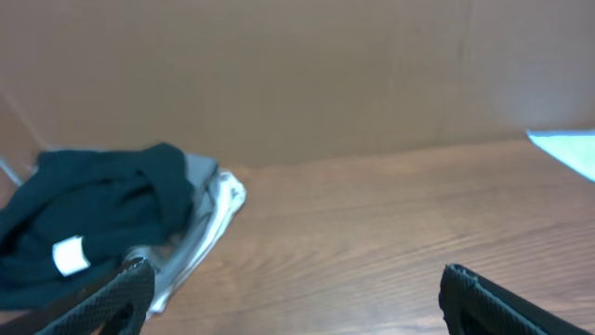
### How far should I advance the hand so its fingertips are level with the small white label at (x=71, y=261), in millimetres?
~175 mm

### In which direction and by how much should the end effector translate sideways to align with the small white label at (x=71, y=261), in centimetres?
left: 24.6 cm

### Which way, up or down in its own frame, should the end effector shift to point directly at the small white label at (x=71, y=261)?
down

